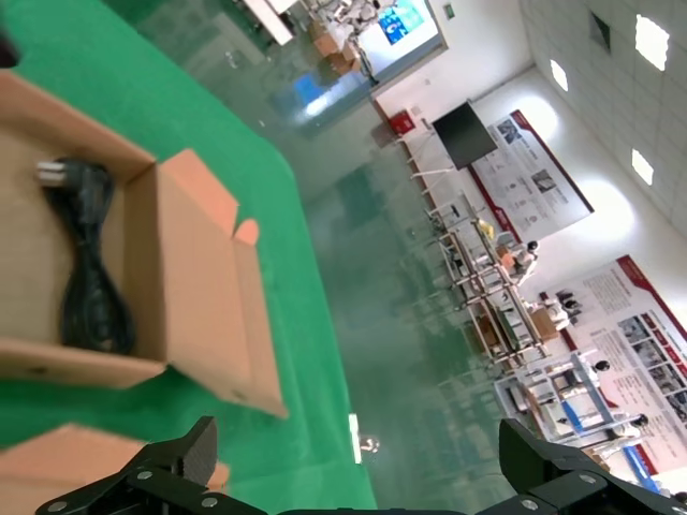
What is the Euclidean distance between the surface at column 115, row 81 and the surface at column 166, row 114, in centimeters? Close to 8.0 centimeters.
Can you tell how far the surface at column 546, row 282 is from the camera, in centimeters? Looks like 522.3 centimeters.
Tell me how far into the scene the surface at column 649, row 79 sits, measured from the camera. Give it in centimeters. Approximately 417.6 centimeters.
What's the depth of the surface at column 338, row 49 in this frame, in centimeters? Roughly 537.2 centimeters from the viewpoint.
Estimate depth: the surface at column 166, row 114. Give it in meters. Its depth is about 0.617 meters.
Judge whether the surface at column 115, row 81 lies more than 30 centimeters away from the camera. Yes.
